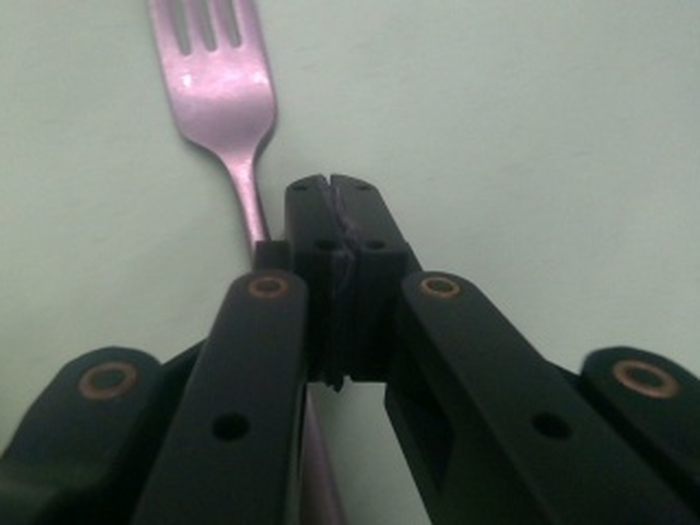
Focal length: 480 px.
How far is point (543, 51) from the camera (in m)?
0.119
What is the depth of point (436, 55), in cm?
11.5
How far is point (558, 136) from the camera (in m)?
0.118
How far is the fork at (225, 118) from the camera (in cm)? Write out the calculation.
Physical size ≈ 2.3 cm
Opposite edges: (178, 128), (277, 107)
Size in the image = √((277 − 178)² + (128 − 107)²) = 101 px
Depth = focal length × physical size / size in the image = 480 × 2.3 / 101 = 10.9 cm
